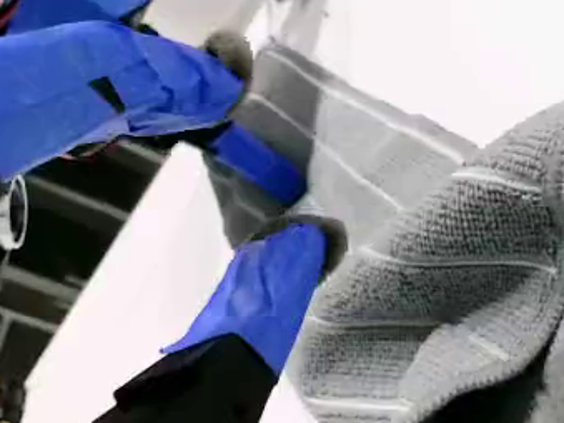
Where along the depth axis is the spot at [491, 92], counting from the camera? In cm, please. Around 26.3 centimetres.
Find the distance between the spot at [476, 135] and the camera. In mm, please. I'd say 262 millimetres.
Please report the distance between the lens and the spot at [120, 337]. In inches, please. Estimated at 25.6 inches.
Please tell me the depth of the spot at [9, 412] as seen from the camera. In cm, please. Looks like 85.5 centimetres.
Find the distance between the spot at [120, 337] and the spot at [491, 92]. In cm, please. Roughly 46.3 centimetres.
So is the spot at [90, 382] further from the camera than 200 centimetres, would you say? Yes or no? No.
